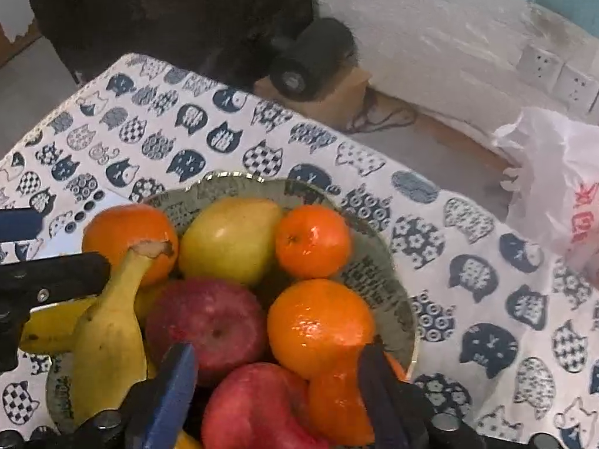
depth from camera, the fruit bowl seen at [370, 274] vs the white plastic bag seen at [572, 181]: closer
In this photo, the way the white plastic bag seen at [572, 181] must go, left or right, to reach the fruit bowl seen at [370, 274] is left.
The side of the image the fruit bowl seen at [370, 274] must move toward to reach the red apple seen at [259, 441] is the left.
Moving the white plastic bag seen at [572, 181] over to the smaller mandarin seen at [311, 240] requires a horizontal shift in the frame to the left.
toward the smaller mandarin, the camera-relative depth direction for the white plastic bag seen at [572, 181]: closer
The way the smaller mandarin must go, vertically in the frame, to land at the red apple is down.
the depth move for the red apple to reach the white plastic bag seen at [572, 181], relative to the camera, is farther
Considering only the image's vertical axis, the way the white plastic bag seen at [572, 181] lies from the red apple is up.
